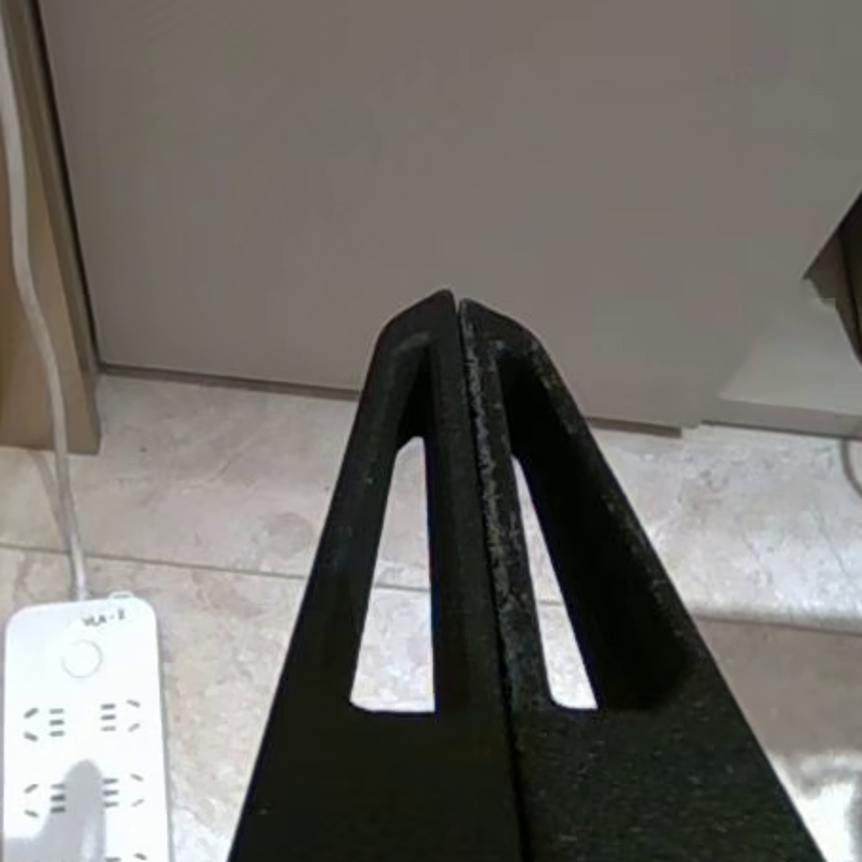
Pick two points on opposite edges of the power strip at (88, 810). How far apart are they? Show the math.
Real size ≈ 9.2 cm
Edge pixels: (2, 810), (168, 810)
Apparent size = 168 - 2 = 166 px
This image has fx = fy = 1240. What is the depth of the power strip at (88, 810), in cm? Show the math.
Depth = focal length · real size / apparent size = 1240 · 9.2 / 166 = 68.7 cm
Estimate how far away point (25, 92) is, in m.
0.555
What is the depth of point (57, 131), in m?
0.626
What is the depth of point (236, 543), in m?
0.798
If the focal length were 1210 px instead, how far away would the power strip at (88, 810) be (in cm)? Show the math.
Depth = focal length · real size / apparent size = 1210 · 9.2 / 166 = 67.1 cm
